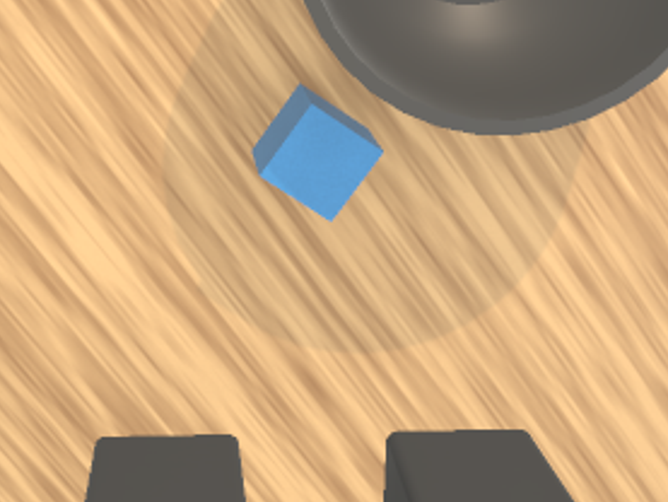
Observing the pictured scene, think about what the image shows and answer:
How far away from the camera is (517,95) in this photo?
0.242 metres

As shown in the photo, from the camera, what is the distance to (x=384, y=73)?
0.233m

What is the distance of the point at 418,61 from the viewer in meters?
0.244

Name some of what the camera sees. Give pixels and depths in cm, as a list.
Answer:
- cube (317,153): 24.5 cm

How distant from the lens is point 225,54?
0.253 metres

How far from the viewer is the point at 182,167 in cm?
26.1

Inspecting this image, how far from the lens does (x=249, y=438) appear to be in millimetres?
287

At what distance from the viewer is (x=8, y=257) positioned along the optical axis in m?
0.262
